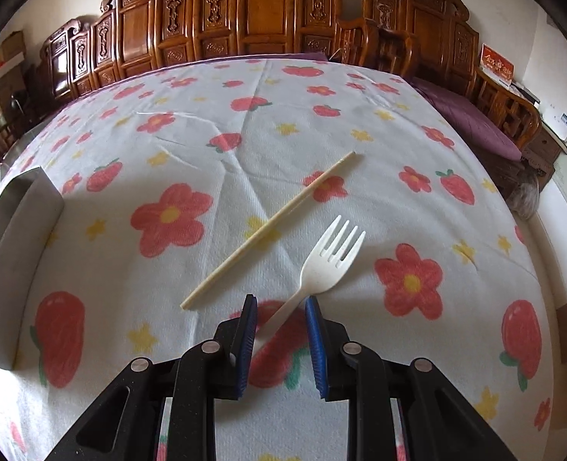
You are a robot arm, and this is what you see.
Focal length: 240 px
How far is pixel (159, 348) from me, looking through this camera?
109 mm
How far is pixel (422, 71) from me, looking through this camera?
844 mm
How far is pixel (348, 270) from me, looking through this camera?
142 mm
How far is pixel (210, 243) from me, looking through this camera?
151 mm
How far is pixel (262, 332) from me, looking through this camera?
118 mm
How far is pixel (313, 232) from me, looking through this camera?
158 mm
